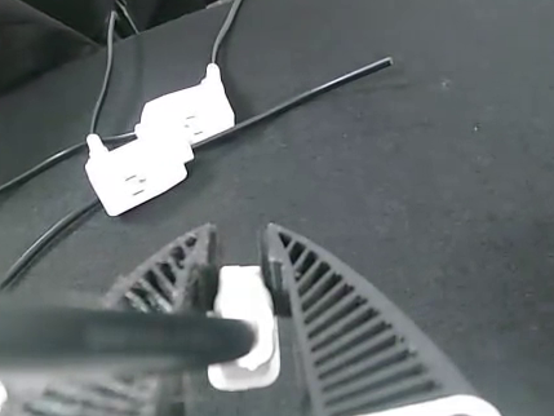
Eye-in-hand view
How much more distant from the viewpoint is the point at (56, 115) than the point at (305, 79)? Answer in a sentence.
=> The distance from the camera to the point at (56, 115) minus the distance to the point at (305, 79) comes out to 5.4 cm.
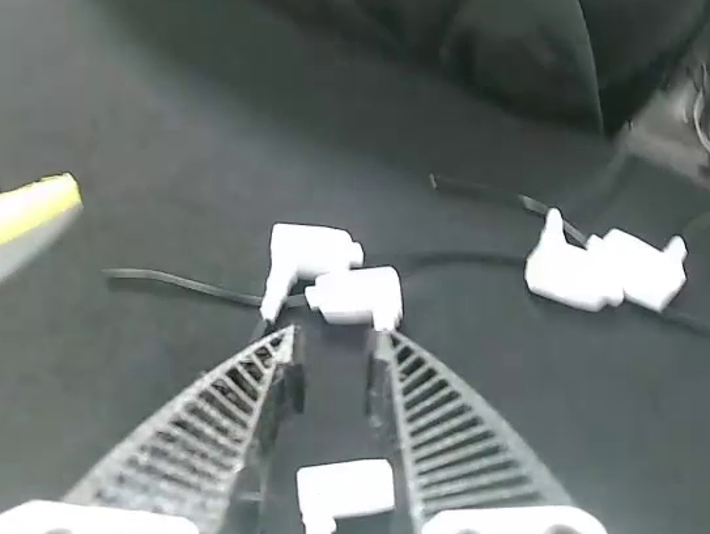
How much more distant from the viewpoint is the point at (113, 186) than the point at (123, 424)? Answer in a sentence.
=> The distance from the camera to the point at (113, 186) minus the distance to the point at (123, 424) comes out to 8.4 cm.
